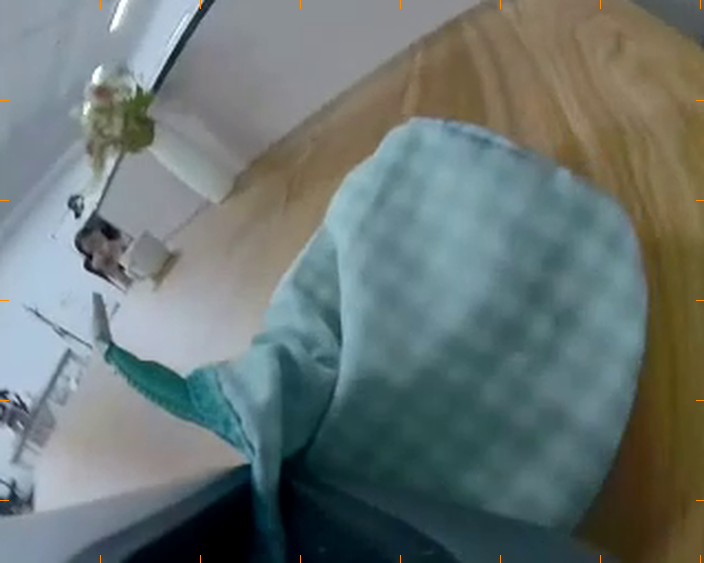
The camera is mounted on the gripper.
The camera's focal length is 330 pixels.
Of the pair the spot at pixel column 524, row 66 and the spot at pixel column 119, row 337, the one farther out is the spot at pixel column 119, row 337.
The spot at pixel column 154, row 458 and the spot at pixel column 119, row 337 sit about 50 cm from each other.
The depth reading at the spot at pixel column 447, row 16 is 38 cm.
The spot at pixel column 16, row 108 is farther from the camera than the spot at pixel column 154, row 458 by 254 cm.
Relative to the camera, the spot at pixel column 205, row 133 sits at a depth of 58 cm.
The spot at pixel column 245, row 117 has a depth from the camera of 55 cm.
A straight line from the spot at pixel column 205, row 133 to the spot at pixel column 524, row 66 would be 56 cm long.
